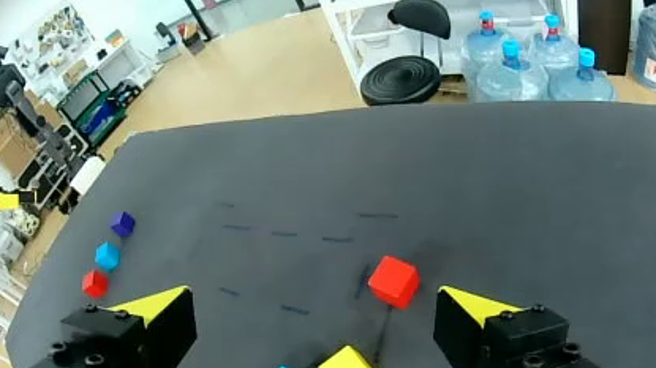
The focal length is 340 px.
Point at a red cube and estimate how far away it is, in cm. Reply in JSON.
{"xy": [395, 280], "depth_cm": 25.4}
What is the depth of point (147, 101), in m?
3.27
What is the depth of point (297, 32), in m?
2.86
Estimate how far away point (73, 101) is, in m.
3.10
